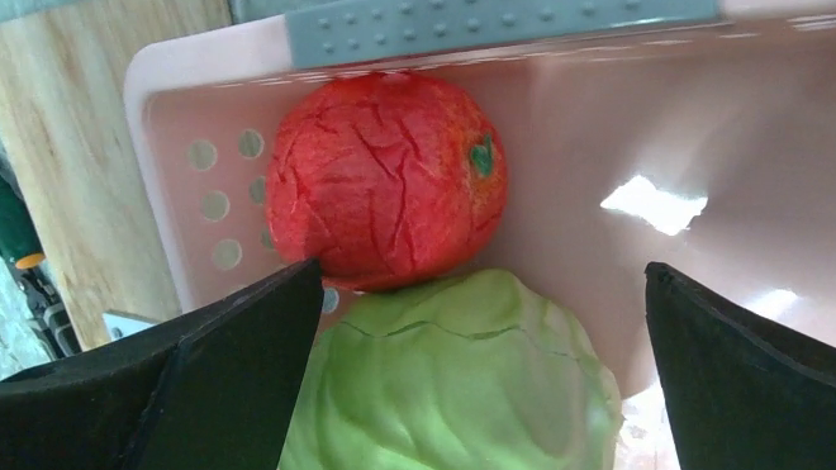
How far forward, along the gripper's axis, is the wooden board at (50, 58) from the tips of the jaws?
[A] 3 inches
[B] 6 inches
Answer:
B
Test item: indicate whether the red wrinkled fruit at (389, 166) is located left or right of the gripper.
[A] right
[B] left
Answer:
B
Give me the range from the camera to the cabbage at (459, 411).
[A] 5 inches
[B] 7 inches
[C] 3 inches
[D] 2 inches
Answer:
A
